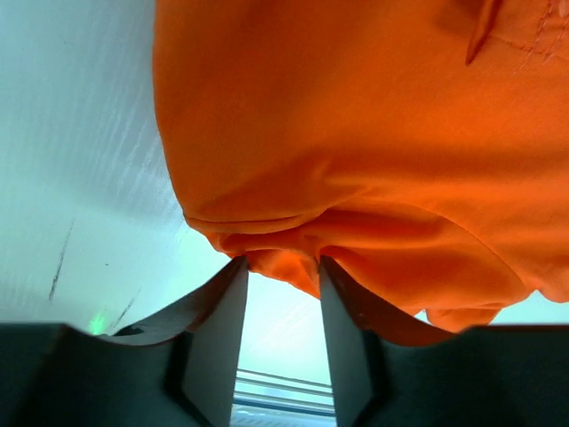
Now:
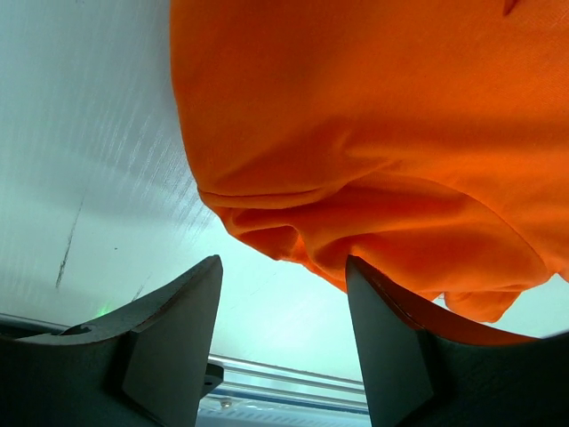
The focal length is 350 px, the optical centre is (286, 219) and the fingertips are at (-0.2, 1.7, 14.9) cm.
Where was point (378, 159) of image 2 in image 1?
[356, 187]
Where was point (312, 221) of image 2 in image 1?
[295, 244]
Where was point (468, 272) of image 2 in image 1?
[447, 290]
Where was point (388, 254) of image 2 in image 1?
[370, 273]
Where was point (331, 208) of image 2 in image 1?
[313, 231]
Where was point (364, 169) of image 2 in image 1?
[344, 196]
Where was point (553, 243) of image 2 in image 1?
[530, 263]
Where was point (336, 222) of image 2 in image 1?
[319, 244]
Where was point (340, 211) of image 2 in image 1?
[321, 235]
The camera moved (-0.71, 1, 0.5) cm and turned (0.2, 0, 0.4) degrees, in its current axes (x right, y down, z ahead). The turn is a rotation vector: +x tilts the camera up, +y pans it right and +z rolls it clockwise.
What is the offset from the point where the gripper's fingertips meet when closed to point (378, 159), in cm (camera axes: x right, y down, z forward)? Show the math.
In image 1: (356, 187)
Lens distortion: small
With the camera's turn undone = (356, 187) rotated by (-0.2, 0, -0.4) degrees = (356, 188)
Shift in y = 188 - 159 = 29 px
Pixels from centre = 188 - 219 = -31 px
Depth = (focal length * move down - pixels from centre * move ahead) / shift = (350 * 1 - (-31) * 0.5) / 29 = (350 - (-15.5)) / 29 = 365.5 / 29 = 12.6 cm
Right of the camera = (x - centre x) * depth / focal length = (378 - 286) * 12.6 / 350 = 3.3 cm
Down from the camera = (y - centre y) * depth / focal length = (159 - 219) * 12.6 / 350 = -2.2 cm
From the fingertips = (right, down, depth) - fingertips = (3.3, -2.2, 12.6) - (-0.2, 1.7, 14.9) = (3.5, -3.9, -2.3) cm
Would the fingertips close on that exact spot? no
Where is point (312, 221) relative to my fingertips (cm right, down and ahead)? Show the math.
In image 1: (295, 244)
Lens distortion: small
With the camera's turn undone = (295, 244) rotated by (-0.2, 0, -0.4) degrees = (295, 245)
Shift in y = 245 - 221 = 24 px
Pixels from centre = 245 - 219 = 26 px
Depth = (focal length * move down - pixels from centre * move ahead) / shift = (350 * 1 - 26 * 0.5) / 24 = (350 - 13) / 24 = 337 / 24 = 14.0 cm
Right of the camera = (x - centre x) * depth / focal length = (312 - 286) * 14.0 / 350 = 1.0 cm
Down from the camera = (y - centre y) * depth / focal length = (221 - 219) * 14.0 / 350 = 0.1 cm
From the fingertips = (right, down, depth) - fingertips = (1.0, 0.1, 14.0) - (-0.2, 1.7, 14.9) = (1.2, -1.6, -0.9) cm
Would the fingertips close on that exact spot? maybe
